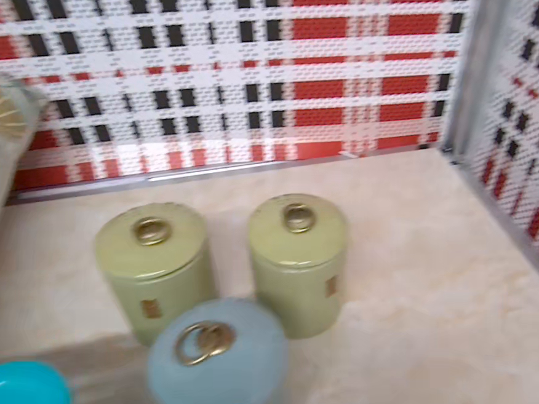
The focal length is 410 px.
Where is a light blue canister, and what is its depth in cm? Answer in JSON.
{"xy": [219, 353], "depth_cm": 24.0}
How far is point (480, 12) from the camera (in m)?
0.51
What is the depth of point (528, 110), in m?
0.48
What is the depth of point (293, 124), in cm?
56.1
